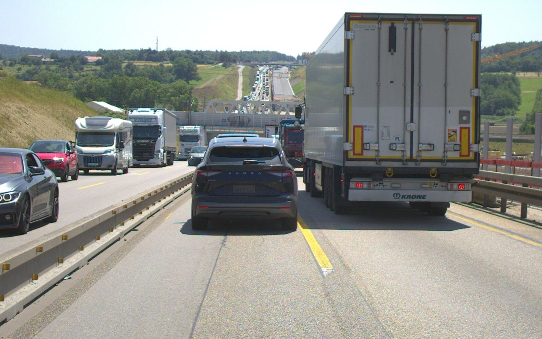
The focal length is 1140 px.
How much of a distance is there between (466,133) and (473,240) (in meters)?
3.46

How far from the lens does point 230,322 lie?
9565 mm

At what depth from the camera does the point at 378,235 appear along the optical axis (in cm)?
1900

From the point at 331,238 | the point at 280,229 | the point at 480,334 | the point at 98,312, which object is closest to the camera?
the point at 480,334

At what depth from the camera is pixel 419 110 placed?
2119cm

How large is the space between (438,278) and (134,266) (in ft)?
11.9

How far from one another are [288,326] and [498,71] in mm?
12821

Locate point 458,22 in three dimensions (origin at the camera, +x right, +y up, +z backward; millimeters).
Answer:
(3455, 2689, -21016)

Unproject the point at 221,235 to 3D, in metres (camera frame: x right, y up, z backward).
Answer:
(-0.81, -1.06, -18.57)

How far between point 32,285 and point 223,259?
4.53 meters

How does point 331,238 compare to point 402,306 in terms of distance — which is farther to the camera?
point 331,238

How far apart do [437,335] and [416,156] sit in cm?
1228

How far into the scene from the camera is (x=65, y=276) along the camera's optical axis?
11.9 m

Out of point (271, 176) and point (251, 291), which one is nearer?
point (251, 291)

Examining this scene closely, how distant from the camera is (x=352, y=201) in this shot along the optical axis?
23801mm

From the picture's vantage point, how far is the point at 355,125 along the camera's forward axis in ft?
68.9

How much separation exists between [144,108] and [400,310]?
224ft

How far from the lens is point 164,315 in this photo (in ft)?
32.6

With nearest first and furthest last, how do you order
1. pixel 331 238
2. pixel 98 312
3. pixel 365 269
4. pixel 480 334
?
pixel 480 334, pixel 98 312, pixel 365 269, pixel 331 238

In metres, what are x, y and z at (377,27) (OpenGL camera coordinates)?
(1.98, 2.62, -21.14)

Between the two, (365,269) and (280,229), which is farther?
(280,229)

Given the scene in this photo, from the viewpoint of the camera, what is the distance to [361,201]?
23.8 metres

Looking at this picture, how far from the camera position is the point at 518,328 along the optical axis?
9449 millimetres
